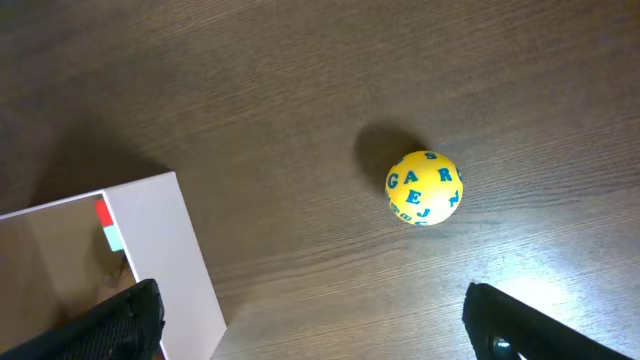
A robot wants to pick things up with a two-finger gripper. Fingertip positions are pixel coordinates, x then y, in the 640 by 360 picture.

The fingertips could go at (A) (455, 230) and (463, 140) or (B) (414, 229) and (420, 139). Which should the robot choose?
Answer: B

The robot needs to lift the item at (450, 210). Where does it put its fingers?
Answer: [[390, 224], [450, 146]]

